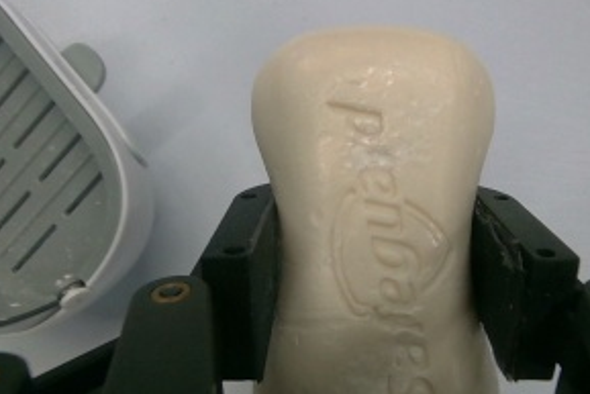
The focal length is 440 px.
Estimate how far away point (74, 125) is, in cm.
14.4
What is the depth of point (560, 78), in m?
0.20
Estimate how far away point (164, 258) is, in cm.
19.0
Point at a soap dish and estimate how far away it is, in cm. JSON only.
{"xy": [31, 199], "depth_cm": 16.0}
